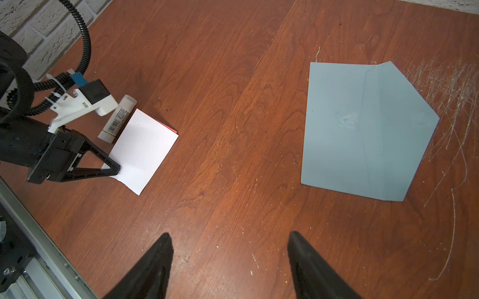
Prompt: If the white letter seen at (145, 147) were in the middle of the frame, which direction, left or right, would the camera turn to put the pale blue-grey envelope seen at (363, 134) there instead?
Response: Right.

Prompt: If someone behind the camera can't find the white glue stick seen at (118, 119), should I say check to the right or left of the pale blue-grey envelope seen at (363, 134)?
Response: Left.

